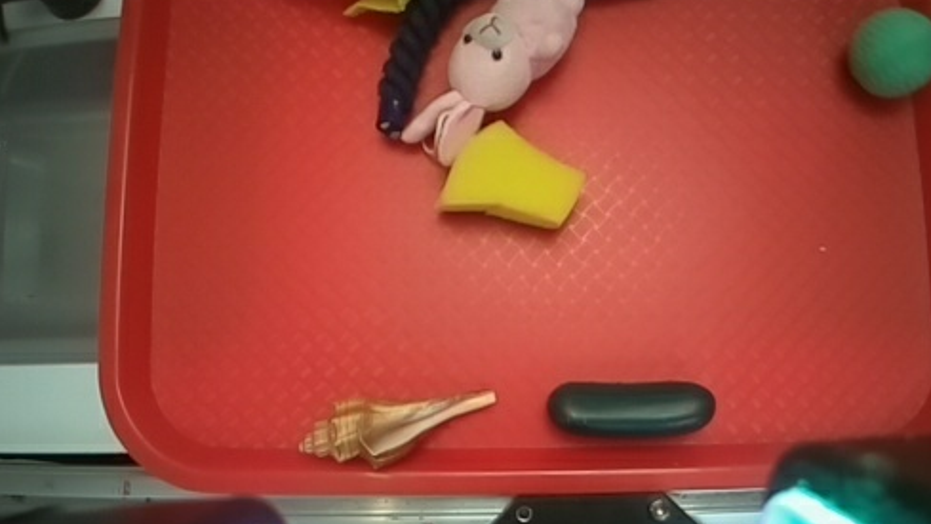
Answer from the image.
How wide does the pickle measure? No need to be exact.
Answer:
2 cm
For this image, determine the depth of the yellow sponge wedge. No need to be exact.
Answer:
28 cm
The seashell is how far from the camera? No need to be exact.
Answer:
27 cm
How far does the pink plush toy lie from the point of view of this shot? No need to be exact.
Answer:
27 cm
